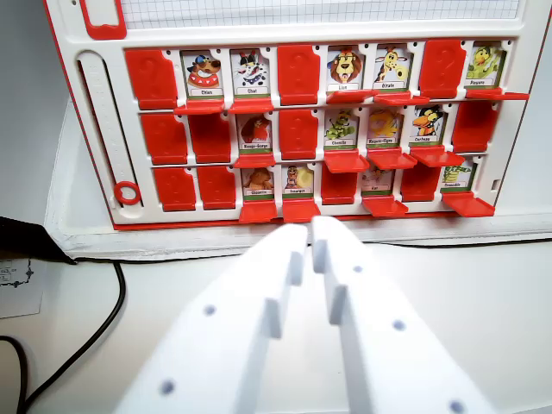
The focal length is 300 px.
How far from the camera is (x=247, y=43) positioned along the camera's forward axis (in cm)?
19.1

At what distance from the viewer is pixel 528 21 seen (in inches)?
7.36

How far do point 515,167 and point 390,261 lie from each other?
0.14 metres

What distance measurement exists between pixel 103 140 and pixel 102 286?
4.84 inches

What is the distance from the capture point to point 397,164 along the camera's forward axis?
201 millimetres

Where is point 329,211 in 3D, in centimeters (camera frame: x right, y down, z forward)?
(4.3, 1.3, 24.7)

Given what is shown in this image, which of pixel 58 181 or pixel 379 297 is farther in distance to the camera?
pixel 58 181

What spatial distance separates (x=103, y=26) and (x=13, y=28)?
0.11 meters

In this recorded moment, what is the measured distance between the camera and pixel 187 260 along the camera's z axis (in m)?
0.26

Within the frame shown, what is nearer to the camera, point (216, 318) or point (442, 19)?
point (216, 318)

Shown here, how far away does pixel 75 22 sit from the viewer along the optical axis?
0.18m

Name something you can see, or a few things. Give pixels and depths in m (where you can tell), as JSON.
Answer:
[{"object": "black cable", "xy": [97, 334]}, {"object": "lion card", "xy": [343, 67], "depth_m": 0.204}, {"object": "white table", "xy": [483, 285], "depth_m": 0.253}]

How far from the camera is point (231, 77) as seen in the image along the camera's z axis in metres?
0.20

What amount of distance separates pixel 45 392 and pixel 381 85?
1.108 ft

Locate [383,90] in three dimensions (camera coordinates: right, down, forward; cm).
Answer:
(7.5, -7.4, 21.2)

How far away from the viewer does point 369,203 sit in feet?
0.78

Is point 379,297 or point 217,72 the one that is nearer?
point 379,297

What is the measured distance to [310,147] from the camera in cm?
22.2
